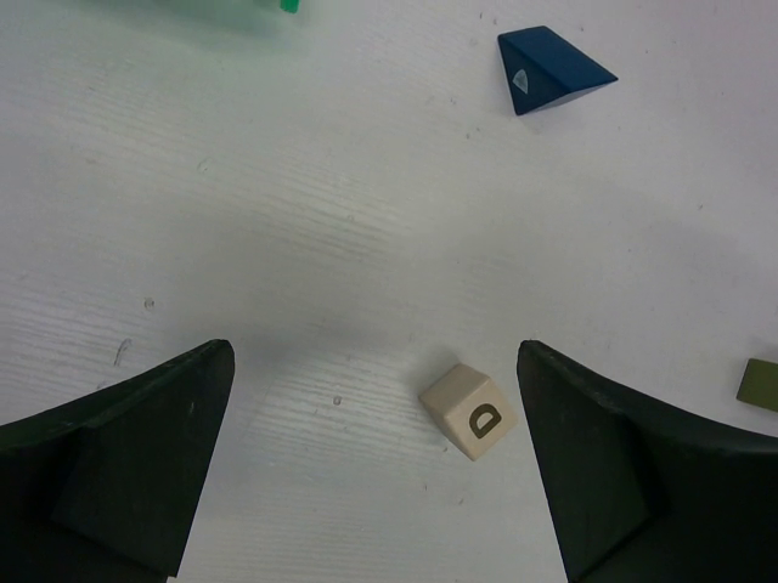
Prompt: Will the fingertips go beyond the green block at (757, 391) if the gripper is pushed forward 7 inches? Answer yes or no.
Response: yes

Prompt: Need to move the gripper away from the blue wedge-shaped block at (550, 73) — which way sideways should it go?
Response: left

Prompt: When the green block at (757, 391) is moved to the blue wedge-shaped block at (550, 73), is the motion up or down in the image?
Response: up

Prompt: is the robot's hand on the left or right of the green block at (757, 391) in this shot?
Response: left

